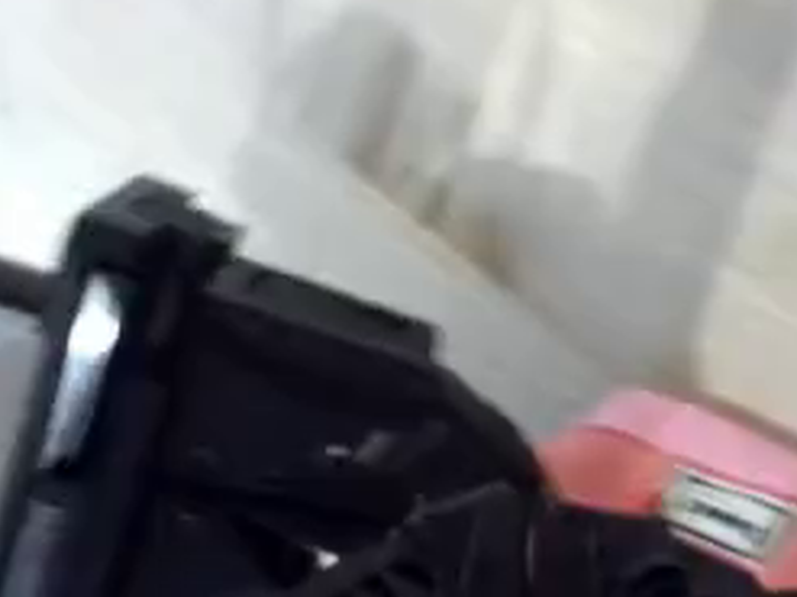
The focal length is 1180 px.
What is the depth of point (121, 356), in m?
0.23
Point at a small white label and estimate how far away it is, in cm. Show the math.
Location: (734, 517)
Endpoints: (666, 490), (786, 538)
Apparent span = √((786 − 666)² + (538 − 490)²) = 129 px
True span ≈ 3.2 cm
Distance from the camera = focal length × true span / apparent span = 1180 × 3.2 / 129 = 29.3 cm
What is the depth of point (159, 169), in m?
0.44
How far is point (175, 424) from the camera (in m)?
0.24
